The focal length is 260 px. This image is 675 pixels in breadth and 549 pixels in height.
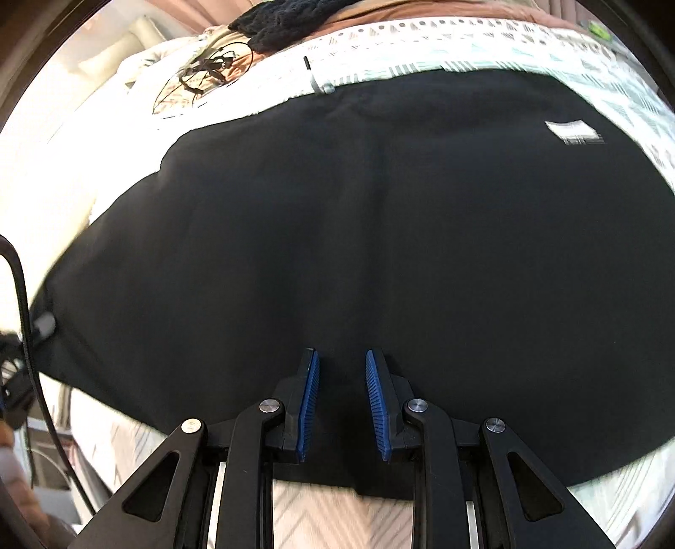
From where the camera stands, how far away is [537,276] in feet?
0.338

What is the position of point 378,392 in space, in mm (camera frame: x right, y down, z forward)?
(13, 35, 86)

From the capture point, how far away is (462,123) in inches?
5.61

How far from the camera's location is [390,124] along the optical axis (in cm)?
16.1

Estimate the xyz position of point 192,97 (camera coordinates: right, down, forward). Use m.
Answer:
(-0.420, -0.549, 0.493)

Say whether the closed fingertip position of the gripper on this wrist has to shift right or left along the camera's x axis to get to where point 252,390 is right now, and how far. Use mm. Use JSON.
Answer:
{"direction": "left", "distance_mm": 46}

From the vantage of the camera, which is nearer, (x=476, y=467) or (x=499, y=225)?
(x=476, y=467)

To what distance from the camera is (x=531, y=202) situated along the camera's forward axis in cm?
11.0

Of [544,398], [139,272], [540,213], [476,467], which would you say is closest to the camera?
[476,467]

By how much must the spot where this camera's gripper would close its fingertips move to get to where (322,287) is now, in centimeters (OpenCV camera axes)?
(-1.1, -3.9, 0.4)

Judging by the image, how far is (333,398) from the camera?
0.113 m

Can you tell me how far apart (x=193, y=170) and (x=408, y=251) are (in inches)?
8.43

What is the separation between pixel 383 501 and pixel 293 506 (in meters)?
0.054

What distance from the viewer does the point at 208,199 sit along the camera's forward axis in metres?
0.177

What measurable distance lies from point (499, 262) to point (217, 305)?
0.506ft

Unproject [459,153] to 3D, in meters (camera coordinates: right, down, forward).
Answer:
(0.074, -0.086, 0.135)

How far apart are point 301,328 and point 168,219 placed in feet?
0.526

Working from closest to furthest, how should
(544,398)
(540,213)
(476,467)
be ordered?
1. (476,467)
2. (544,398)
3. (540,213)

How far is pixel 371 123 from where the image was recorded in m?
0.167

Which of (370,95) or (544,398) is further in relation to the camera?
(370,95)

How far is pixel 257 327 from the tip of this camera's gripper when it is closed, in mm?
48

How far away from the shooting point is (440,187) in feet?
0.435

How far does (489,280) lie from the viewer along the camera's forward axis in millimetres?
110

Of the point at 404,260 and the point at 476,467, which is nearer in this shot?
the point at 476,467

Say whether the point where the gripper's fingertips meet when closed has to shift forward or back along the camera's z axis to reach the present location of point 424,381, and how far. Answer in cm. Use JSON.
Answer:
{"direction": "back", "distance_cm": 2.3}

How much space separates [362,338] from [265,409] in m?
0.058
